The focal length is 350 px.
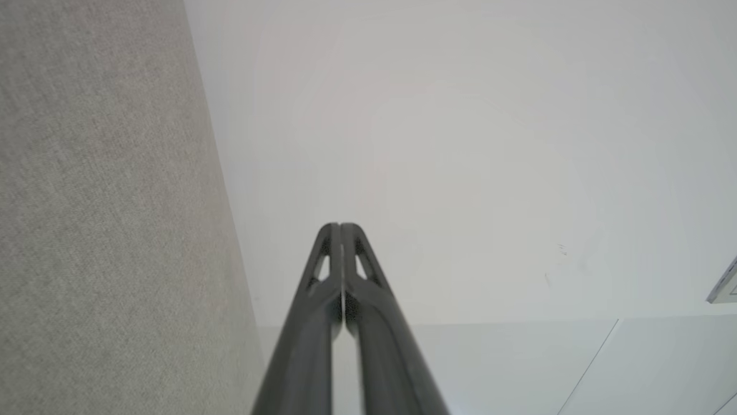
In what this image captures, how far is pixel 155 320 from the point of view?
9.75 inches

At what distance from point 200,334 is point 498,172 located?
0.478 metres

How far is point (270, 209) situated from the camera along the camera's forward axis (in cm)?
62.3

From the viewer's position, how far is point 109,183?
19.6 centimetres

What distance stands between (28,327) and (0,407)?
33 millimetres

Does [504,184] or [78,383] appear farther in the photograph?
[504,184]

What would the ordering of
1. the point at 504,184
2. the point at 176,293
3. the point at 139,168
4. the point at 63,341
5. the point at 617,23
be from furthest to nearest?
the point at 504,184
the point at 617,23
the point at 176,293
the point at 139,168
the point at 63,341

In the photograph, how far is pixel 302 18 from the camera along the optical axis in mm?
454

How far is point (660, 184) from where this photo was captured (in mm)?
588

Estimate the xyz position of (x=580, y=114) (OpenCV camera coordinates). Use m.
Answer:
(0.311, -0.137, 0.528)

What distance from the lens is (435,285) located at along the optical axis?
724 millimetres

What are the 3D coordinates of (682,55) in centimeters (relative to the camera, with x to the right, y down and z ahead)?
(43.2, -20.9, 48.4)

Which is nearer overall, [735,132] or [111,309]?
[111,309]

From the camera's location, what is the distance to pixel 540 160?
0.568 meters

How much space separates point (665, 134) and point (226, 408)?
708 mm

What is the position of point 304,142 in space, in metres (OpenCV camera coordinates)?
(-0.102, -0.104, 0.553)

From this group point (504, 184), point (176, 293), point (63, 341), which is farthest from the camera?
point (504, 184)

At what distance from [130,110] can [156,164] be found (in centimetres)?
4.5

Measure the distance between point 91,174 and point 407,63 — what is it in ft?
1.365

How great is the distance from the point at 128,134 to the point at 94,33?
61mm

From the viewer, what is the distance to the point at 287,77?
0.497m

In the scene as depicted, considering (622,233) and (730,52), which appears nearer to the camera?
(730,52)

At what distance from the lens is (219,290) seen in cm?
37.6
